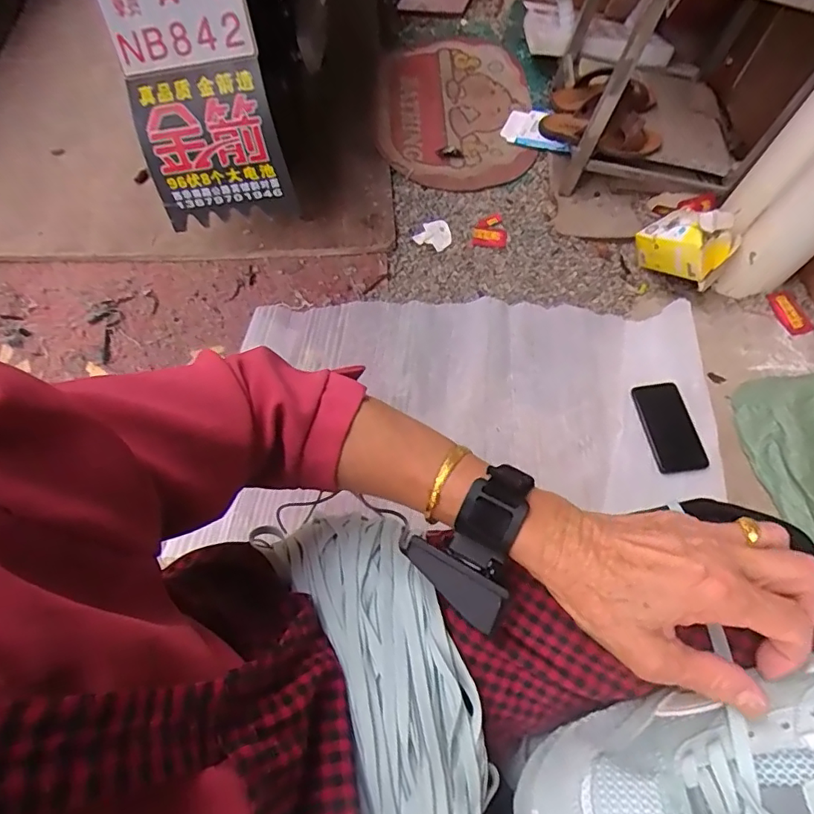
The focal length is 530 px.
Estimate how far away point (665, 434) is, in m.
0.857
